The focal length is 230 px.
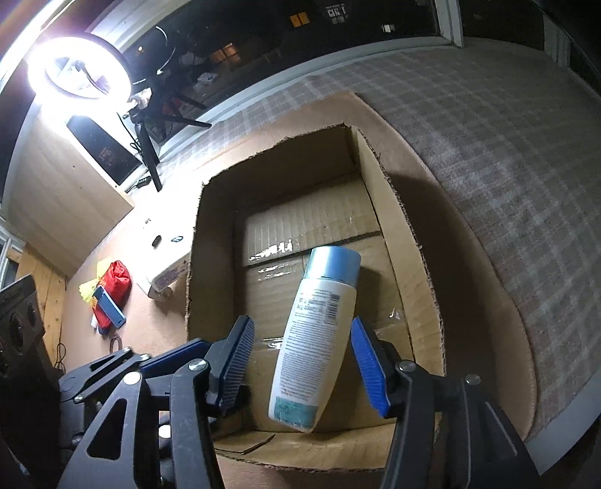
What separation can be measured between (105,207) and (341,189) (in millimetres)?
581

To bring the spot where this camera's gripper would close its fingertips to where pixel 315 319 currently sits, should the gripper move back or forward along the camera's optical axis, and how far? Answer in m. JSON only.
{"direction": "forward", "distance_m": 0.030}

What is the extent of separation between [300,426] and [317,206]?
20.0 centimetres

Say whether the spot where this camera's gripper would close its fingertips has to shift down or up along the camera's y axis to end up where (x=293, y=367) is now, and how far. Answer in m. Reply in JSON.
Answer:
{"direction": "down", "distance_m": 0.036}

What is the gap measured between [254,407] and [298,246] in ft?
0.523

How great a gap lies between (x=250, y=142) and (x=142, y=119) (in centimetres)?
26.2

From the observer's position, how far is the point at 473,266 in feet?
0.522

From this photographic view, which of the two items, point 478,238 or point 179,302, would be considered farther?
point 179,302

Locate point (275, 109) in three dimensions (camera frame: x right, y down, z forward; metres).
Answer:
(-0.051, -0.289, 0.371)

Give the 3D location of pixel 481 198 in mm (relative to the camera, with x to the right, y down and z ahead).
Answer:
(181, -65, 178)

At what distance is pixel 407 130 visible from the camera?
0.242 meters

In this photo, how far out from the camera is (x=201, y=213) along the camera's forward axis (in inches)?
8.45

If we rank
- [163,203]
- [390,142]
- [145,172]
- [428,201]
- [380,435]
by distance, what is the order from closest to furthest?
[380,435]
[428,201]
[390,142]
[163,203]
[145,172]

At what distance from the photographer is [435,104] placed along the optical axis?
0.803 feet

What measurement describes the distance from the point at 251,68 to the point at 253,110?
0.436 feet

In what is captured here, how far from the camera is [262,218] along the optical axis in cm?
25.4

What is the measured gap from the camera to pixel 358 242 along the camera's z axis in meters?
0.205

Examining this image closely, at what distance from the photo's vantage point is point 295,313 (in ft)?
0.560

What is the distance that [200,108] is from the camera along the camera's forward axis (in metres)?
0.438

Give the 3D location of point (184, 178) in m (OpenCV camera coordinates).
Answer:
(-0.225, -0.161, 0.383)

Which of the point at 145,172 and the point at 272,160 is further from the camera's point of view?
the point at 145,172

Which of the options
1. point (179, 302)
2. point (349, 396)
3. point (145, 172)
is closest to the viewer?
point (349, 396)

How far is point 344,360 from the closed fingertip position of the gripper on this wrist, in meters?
0.066

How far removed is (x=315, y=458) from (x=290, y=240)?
0.191 m

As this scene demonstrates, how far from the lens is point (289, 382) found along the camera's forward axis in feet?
0.477

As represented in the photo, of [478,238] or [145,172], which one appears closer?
[478,238]

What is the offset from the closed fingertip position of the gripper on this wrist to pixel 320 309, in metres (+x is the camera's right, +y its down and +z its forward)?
(0.012, -0.003, 0.031)
